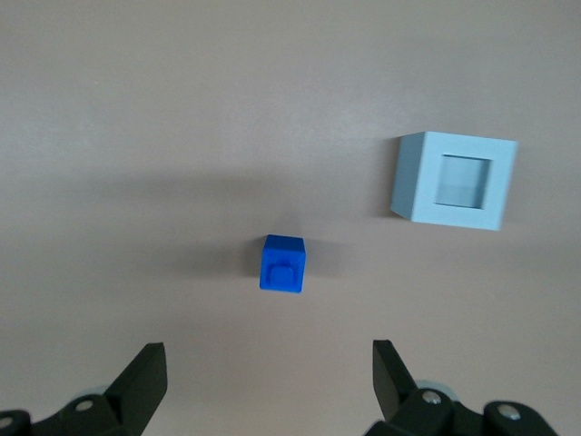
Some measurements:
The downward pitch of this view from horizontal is 80°.
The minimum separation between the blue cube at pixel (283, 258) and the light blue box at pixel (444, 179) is 109 mm.
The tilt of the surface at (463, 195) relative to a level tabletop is 6°.
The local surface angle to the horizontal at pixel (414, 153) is 90°.
